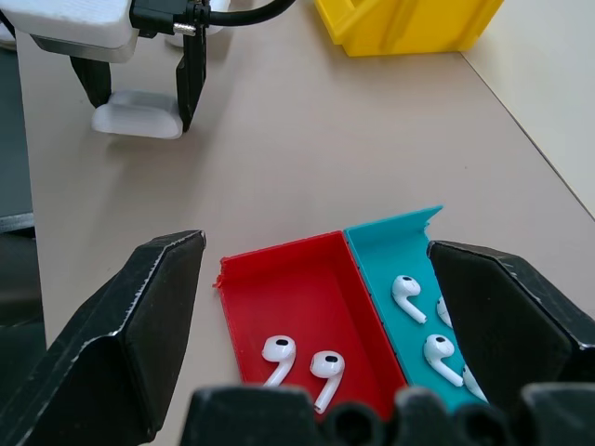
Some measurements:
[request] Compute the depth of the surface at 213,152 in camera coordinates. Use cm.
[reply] 26.8 cm
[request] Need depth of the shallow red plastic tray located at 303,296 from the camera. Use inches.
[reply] 8.7 in
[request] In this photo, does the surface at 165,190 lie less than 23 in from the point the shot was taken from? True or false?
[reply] true
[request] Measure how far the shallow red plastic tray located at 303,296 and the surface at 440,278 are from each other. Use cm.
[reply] 13.3 cm
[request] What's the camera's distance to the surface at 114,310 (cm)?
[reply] 6.0 cm
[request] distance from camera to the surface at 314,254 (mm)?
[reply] 221 mm
